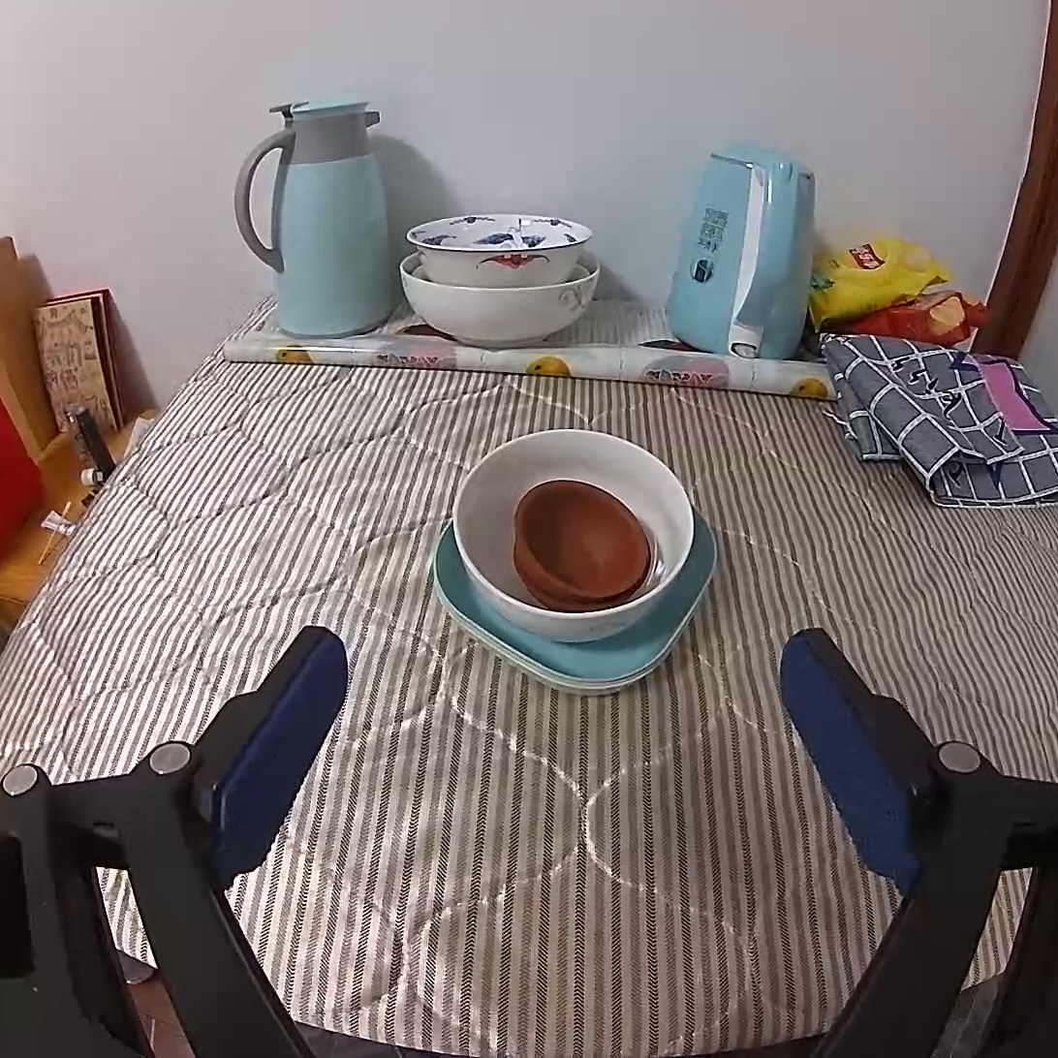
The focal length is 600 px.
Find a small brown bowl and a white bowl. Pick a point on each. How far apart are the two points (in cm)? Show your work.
Small brown bowl: at (581, 552), depth ≈ 31.2 cm
White bowl: at (624, 469), depth ≈ 33.8 cm
Offset across the image ≈ 5.1 cm
Depth offset = 33.8 - 31.2 = 2.6 cm
Straight-line distance = √(offset across the image² + depth offset²) = √(5.1² + 2.6²) = 5.7 cm
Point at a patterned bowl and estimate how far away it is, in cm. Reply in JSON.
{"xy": [474, 251], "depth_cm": 48.2}
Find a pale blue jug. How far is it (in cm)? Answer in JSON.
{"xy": [328, 251], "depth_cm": 52.2}
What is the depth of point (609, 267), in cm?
67.8
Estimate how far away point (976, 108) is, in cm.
50.9
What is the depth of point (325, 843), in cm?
22.7
